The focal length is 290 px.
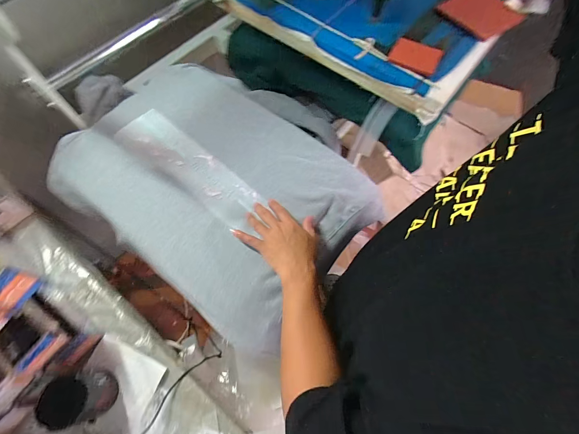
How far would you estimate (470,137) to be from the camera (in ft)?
5.865

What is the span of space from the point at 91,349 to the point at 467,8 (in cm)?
110.5

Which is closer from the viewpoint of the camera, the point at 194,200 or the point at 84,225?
the point at 194,200

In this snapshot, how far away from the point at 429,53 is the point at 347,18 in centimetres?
19.4

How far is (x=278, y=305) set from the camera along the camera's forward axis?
0.502m

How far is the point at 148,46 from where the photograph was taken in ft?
2.828

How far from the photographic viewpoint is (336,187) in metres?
0.592

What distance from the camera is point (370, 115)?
2.201ft

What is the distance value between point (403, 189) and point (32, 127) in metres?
1.566

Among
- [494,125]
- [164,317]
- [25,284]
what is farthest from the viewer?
[494,125]

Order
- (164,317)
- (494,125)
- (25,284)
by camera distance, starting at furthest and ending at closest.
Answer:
1. (494,125)
2. (164,317)
3. (25,284)

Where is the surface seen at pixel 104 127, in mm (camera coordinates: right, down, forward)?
(-429, -207, 666)

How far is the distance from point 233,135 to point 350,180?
278mm

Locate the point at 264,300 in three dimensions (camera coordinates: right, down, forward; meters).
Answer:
(-0.044, 0.146, 0.503)

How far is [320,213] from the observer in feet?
1.887

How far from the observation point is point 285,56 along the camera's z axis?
70.2cm

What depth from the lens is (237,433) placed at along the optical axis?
526 millimetres

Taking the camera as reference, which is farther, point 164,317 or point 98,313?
point 164,317

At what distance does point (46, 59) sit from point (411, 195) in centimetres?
159.7

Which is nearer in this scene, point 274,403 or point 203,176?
point 203,176

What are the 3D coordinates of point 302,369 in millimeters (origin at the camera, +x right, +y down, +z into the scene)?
(15, 180, 341)

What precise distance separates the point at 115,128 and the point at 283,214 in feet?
1.530

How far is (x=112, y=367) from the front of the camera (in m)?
0.564
